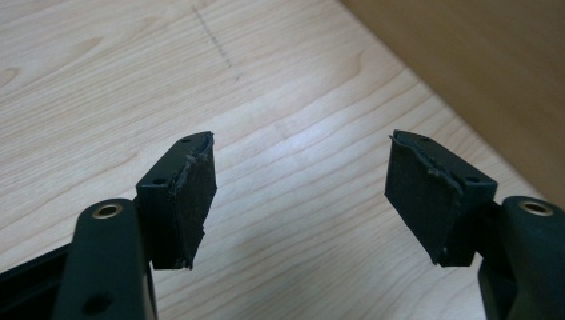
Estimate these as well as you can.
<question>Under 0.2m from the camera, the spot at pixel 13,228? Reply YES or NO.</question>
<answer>YES</answer>
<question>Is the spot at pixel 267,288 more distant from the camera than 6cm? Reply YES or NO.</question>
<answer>YES</answer>
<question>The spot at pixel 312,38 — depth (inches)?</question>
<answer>The depth of the spot at pixel 312,38 is 6.8in.</answer>
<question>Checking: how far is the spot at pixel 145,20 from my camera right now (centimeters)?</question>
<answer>In camera coordinates, the spot at pixel 145,20 has a depth of 18.6cm.</answer>
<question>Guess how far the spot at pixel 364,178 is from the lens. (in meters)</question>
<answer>The depth of the spot at pixel 364,178 is 0.132m.</answer>
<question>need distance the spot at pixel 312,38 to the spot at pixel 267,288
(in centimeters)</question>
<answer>The estimated distance from the spot at pixel 267,288 to the spot at pixel 312,38 is 13.9cm.</answer>
